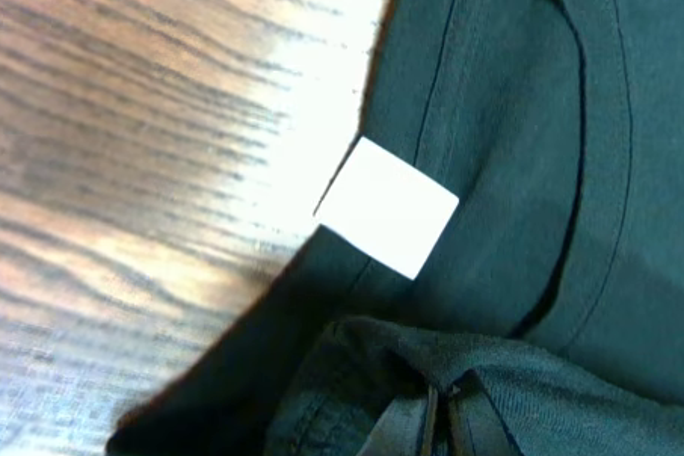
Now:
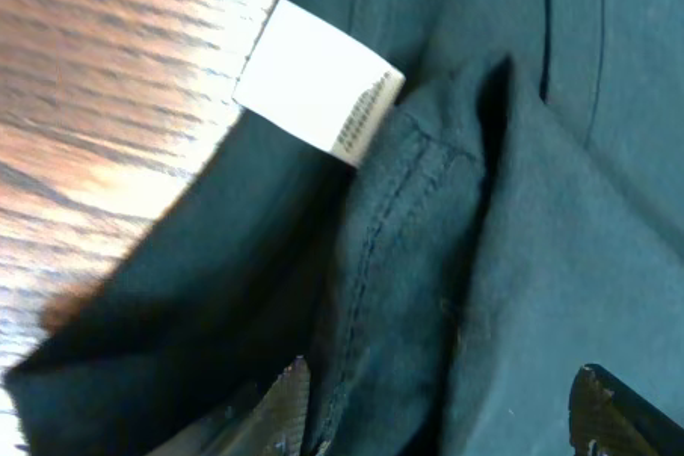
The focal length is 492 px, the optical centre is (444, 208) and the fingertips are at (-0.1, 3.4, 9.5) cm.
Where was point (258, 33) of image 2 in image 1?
[342, 161]
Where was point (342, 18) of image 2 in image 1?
[409, 151]
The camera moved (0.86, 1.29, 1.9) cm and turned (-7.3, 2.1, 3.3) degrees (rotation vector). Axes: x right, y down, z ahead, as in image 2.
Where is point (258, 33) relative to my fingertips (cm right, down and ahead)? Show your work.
In image 1: (342, 161)
Lens distortion: small
With the camera's turn undone = (342, 161) rotated by (7.3, -2.1, -3.3) degrees = (316, 103)
Parallax in y = 103 - 33 = 70 px
Pixels from centre = 103 - 208 = -105 px
Depth = (focal length × move down - pixels from centre × move ahead) / parallax = (492 × 1.29 - (-105) × 1.9) / 70 = (634.68 - (-199.5)) / 70 = 834.18 / 70 = 11.9 cm
Right of the camera = (x - centre x) × depth / focal length = (258 - 444) × 11.9 / 492 = -4.5 cm
Down from the camera = (y - centre y) × depth / focal length = (33 - 208) × 11.9 / 492 = -4.2 cm
Offset = (right, down, depth) - fingertips = (-4.5, -4.2, 11.9) - (-0.1, 3.4, 9.5) = (-4.4, -7.6, 2.4) cm
Between the fingers? no
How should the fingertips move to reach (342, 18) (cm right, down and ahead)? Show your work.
In image 1: (409, 151)
Lens distortion: small
With the camera's turn undone = (409, 151) rotated by (7.3, -2.1, -3.3) degrees = (385, 89)
Parallax in y = 89 - 18 = 71 px
Pixels from centre = 89 - 208 = -119 px
Depth = (focal length × move down - pixels from centre × move ahead) / parallax = (492 × 1.29 - (-119) × 1.9) / 71 = (634.68 - (-226.1)) / 71 = 860.78 / 71 = 12.1 cm
Right of the camera = (x - centre x) × depth / focal length = (342 - 444) × 12.1 / 492 = -2.5 cm
Down from the camera = (y - centre y) × depth / focal length = (18 - 208) × 12.1 / 492 = -4.7 cm
Offset = (right, down, depth) - fingertips = (-2.5, -4.7, 12.1) - (-0.1, 3.4, 9.5) = (-2.4, -8.1, 2.6) cm
Between the fingers? no
